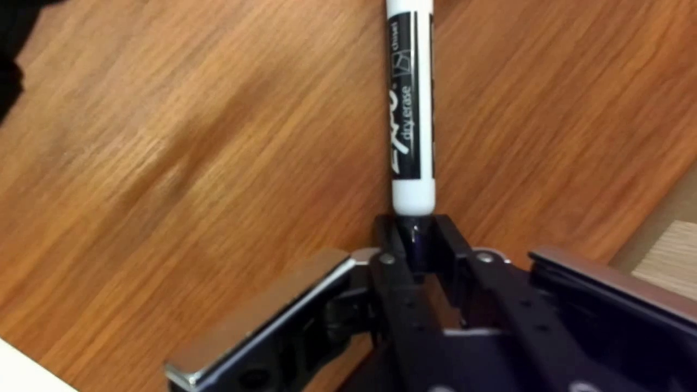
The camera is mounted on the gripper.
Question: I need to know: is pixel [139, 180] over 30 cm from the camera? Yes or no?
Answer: no

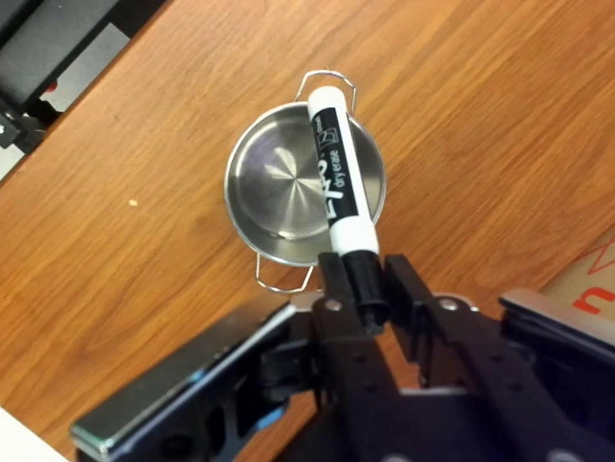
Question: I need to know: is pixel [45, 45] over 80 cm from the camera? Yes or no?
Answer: no

